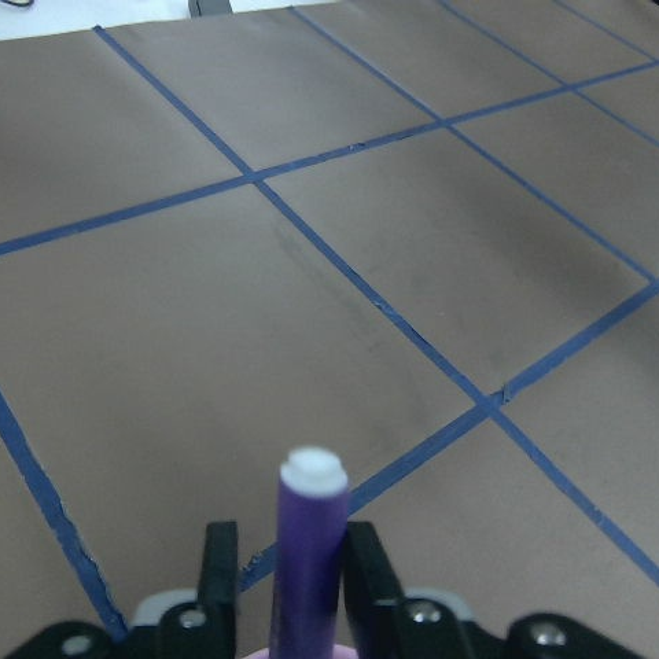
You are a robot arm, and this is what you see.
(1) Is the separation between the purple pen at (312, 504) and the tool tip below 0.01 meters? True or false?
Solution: False
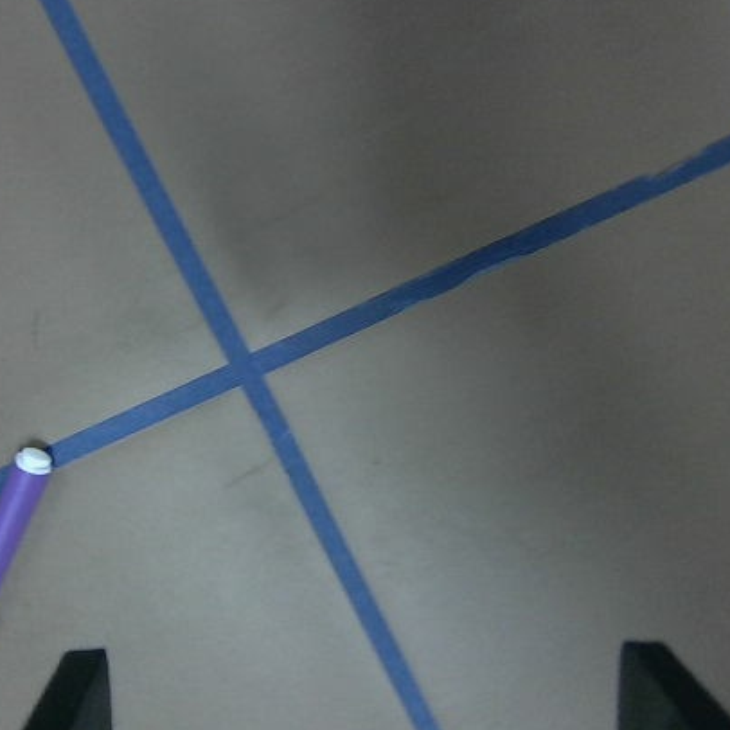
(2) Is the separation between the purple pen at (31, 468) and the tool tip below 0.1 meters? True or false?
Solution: False
